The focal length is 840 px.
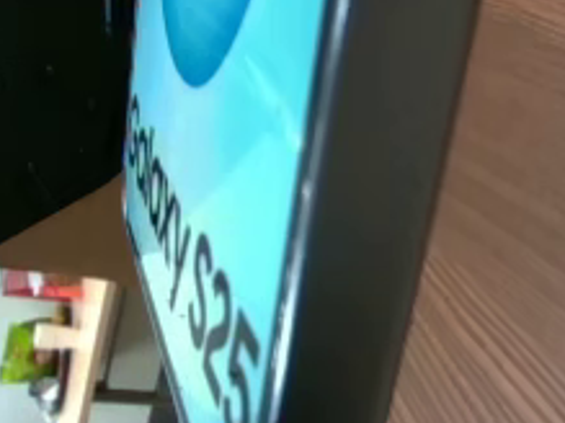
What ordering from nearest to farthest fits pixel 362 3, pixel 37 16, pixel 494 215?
1. pixel 362 3
2. pixel 37 16
3. pixel 494 215

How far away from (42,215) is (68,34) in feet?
0.168

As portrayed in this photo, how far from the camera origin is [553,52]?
0.383 metres

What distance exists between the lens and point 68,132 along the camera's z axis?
0.211 m

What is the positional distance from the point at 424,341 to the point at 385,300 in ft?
1.333

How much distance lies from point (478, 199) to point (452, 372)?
0.282ft

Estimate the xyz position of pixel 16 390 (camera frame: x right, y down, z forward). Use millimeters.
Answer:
(-861, 580, 2639)

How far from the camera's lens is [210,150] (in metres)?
0.073

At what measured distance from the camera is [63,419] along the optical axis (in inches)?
96.43

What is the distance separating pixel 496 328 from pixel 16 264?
604 millimetres

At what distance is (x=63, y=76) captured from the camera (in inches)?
8.00

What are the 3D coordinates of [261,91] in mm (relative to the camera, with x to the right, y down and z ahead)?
(-2, -8, 59)

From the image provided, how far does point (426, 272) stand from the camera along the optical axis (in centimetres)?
45.6

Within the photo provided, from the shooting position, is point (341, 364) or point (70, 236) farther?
point (70, 236)

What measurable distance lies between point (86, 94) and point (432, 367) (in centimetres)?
28.3

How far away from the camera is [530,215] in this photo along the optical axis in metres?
0.382

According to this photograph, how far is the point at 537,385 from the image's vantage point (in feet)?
1.180

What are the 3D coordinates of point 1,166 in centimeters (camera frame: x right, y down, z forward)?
(-7.3, -1.2, 21.2)

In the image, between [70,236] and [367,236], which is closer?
[367,236]

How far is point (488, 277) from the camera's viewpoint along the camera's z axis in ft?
1.319

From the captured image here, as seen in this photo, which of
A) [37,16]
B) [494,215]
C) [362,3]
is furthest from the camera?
[494,215]

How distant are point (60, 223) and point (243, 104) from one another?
835 mm

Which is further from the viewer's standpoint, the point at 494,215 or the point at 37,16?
the point at 494,215
